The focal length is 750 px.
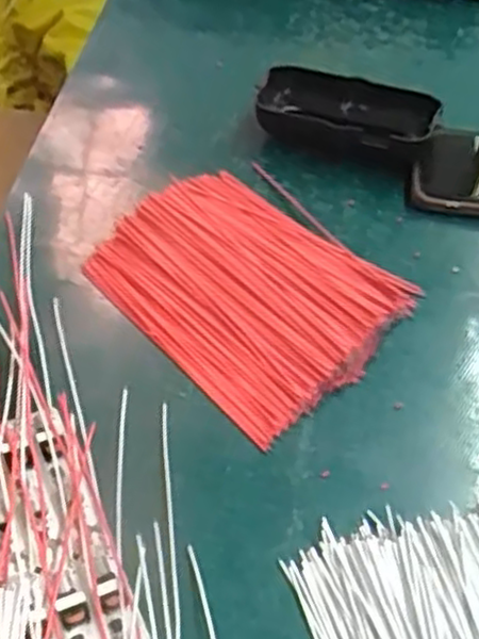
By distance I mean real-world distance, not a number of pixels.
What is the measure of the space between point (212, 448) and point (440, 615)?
123 mm

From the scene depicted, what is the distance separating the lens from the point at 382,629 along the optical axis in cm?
26.4

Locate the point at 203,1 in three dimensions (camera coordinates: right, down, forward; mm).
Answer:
(-25, -234, 627)

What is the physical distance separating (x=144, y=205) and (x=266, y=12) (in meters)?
0.260

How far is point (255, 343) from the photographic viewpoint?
0.369m

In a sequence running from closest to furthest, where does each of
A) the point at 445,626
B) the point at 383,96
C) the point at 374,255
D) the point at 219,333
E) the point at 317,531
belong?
the point at 445,626 < the point at 317,531 < the point at 219,333 < the point at 374,255 < the point at 383,96

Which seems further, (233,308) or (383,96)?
(383,96)

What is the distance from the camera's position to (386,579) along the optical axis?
0.913 feet

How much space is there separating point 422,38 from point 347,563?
42.3cm

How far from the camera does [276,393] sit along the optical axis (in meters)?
0.350

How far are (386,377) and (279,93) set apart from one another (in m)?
0.220

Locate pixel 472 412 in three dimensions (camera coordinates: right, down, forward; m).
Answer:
(0.111, 0.044, 0.350)

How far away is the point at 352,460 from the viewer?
0.330 m

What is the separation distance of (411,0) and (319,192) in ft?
0.775

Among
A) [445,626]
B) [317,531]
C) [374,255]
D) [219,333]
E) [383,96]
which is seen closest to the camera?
[445,626]

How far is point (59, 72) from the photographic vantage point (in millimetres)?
1389

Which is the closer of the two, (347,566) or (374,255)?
(347,566)

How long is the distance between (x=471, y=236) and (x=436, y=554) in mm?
213

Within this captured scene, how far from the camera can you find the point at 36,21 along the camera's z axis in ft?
4.562

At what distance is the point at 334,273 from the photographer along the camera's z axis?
0.394 m

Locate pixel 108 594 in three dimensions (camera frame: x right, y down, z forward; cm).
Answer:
(-5.0, 10.3, 27.2)

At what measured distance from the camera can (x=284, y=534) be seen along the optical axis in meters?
0.303
